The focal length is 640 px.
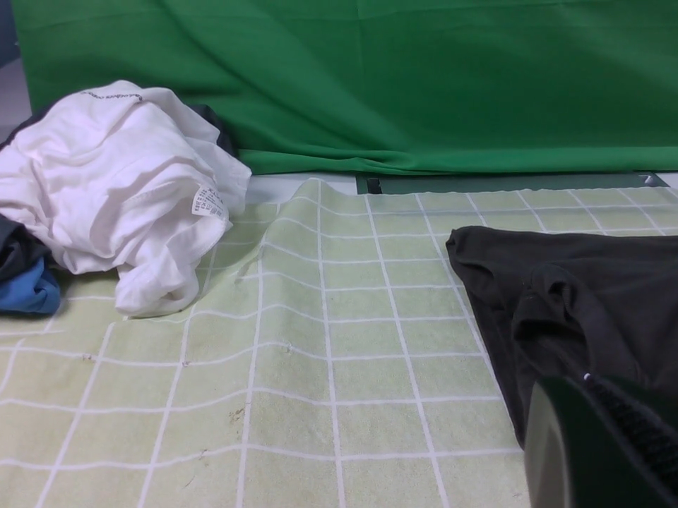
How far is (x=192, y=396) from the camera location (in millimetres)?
355

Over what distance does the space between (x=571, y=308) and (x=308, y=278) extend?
0.185 m

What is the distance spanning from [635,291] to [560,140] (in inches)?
12.34

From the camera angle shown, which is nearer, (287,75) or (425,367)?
(425,367)

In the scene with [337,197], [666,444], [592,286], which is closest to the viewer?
[666,444]

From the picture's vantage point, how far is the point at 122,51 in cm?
60.6

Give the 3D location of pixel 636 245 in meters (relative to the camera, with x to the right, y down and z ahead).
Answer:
(0.229, -0.006, 0.496)

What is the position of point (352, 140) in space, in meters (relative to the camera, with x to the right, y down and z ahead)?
(0.013, -0.114, 0.643)

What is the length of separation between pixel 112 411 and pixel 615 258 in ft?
1.185

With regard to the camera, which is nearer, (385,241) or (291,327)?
(291,327)

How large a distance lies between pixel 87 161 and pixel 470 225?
30.7 cm

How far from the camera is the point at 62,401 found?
1.154 feet

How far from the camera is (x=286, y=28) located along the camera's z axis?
596 millimetres

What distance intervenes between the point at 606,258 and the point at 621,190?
164 mm

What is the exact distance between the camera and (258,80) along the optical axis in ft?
2.015

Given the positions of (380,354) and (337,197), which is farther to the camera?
(337,197)

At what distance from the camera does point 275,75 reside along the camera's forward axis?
61.2 cm

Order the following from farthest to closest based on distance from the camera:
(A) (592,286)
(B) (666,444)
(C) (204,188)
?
(C) (204,188)
(A) (592,286)
(B) (666,444)

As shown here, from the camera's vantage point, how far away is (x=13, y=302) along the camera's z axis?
16.12 inches

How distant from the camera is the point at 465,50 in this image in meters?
0.606

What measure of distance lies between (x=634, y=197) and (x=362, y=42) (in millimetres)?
289

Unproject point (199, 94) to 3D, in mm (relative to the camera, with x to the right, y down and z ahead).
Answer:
(-136, -156, 626)

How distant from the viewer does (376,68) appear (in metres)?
0.614
